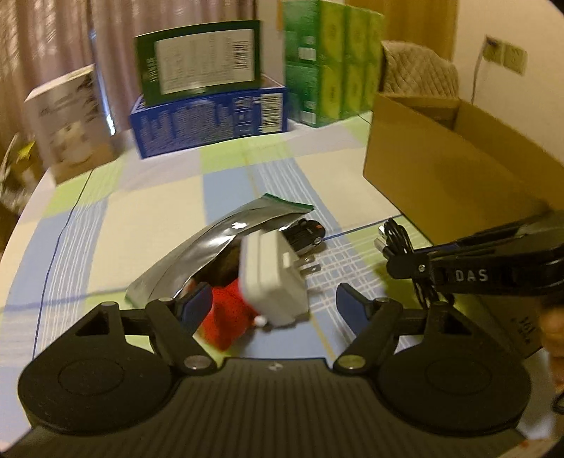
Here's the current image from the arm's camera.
(1) So how far away from us is the padded chair at 420,70 in this picture?
[A] 623 millimetres
[B] 346 millimetres
Solution: A
(2) For this image, determine the depth of the black toy car at 307,234.
[A] 262 millimetres
[B] 130 millimetres
[C] 32 millimetres
[D] 64 millimetres
Solution: A
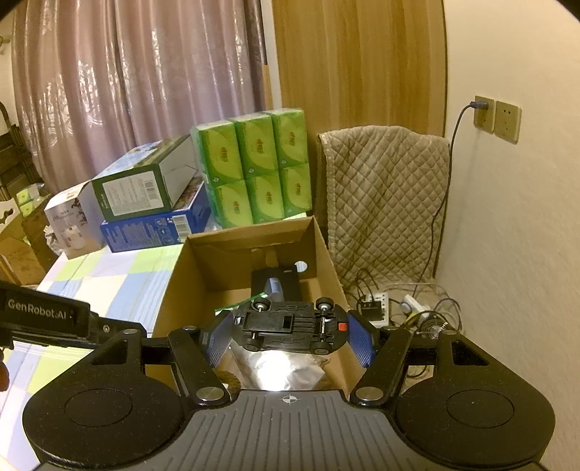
(3) So how far away from us is the black toy car at 290,328 in this picture?
[A] 133 millimetres
[B] 80 millimetres
Solution: A
(4) For this image, determine the depth of the cardboard box at 174,286.
[A] 991 millimetres
[B] 348 millimetres
[C] 699 millimetres
[D] 493 millimetres
Solution: B
